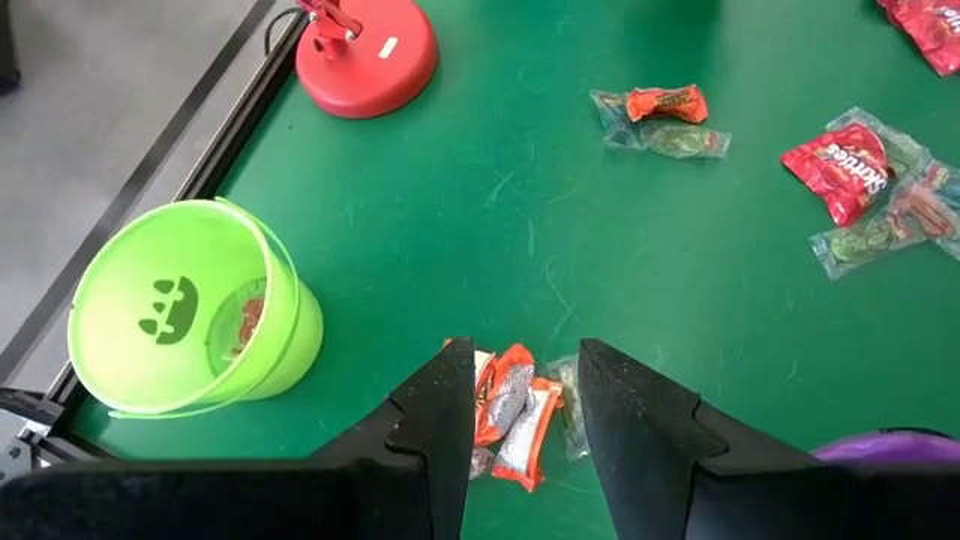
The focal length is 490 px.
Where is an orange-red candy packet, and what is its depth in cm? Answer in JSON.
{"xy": [681, 102], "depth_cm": 43.5}
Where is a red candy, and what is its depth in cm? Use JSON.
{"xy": [837, 164], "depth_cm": 40.1}
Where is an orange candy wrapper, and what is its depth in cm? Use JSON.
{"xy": [518, 456], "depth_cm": 35.7}
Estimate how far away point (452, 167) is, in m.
0.46
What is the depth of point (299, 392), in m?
0.41
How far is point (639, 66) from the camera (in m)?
0.47
